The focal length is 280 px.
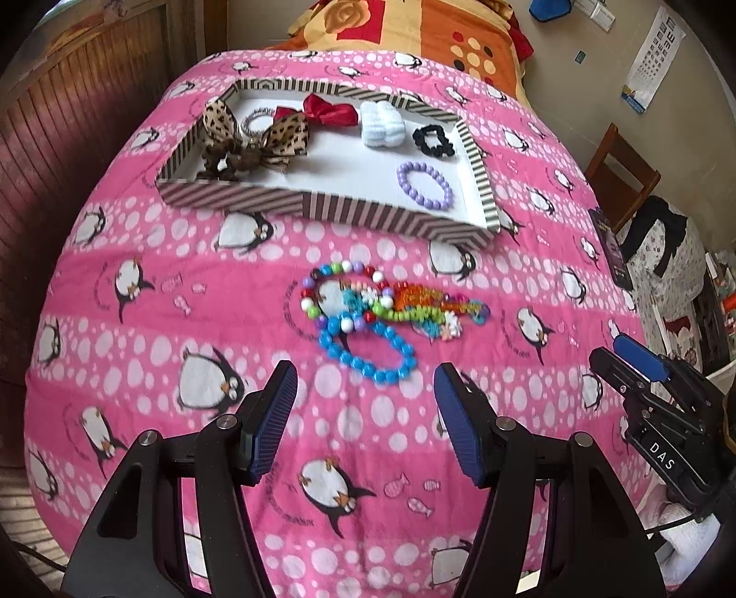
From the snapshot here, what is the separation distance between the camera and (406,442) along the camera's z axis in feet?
0.611

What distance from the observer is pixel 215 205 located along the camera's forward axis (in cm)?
22.3

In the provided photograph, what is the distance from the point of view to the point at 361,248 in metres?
0.245

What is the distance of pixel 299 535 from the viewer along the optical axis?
0.142 m

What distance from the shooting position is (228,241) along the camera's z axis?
222 millimetres

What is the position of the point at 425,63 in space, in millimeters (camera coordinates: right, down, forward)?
(114, -442, 380)

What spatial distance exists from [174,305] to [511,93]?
727mm

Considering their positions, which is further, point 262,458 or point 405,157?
point 405,157

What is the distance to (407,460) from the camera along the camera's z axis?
0.592 ft

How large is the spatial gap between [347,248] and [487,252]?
14.8 centimetres

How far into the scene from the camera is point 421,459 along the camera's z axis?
0.597ft

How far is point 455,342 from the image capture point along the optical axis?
0.743 ft

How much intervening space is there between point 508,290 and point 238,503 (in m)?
0.284

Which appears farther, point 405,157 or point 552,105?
point 552,105

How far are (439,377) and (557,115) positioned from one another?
3.494 feet

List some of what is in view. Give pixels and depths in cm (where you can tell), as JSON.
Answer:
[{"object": "white scrunchie", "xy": [382, 124], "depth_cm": 28.1}, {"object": "red bow", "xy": [330, 109], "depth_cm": 29.1}, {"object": "striped-rim tray", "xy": [322, 209], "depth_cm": 23.1}, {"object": "black scrunchie", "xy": [434, 141], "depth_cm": 33.9}, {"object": "purple bead bracelet", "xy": [424, 185]}]

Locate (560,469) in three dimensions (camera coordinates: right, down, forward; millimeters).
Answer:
(59, 50, 58)

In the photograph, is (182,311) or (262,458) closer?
(262,458)
